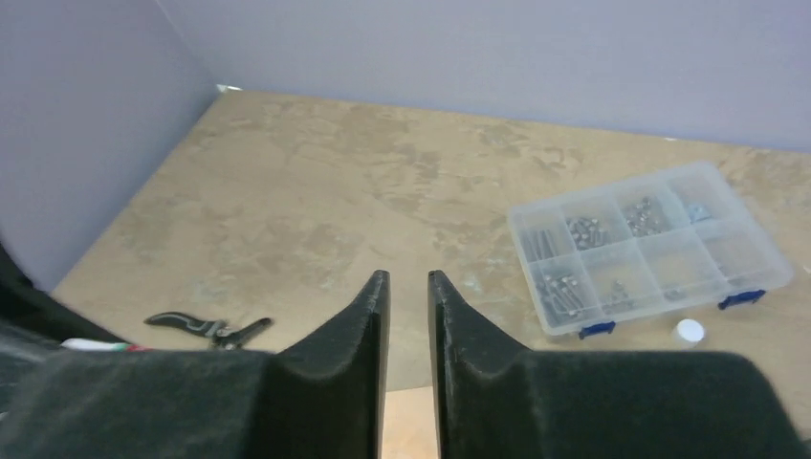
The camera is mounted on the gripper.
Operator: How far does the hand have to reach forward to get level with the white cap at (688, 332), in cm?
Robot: That'd be 9.2 cm.
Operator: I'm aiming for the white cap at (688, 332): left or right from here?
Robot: From what I can see, right.
